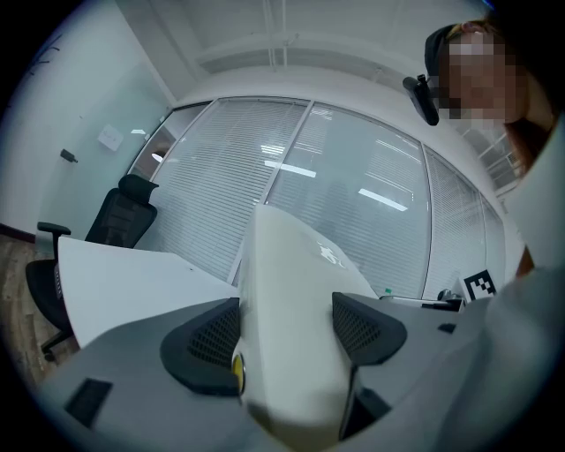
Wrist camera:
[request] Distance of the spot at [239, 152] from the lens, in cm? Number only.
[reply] 81.4
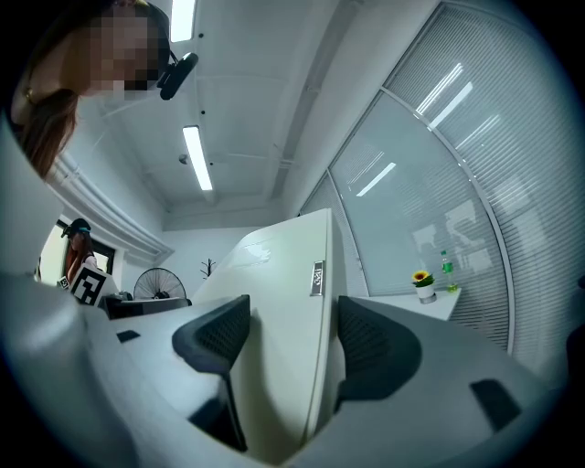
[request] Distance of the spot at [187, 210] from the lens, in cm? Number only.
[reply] 284.1
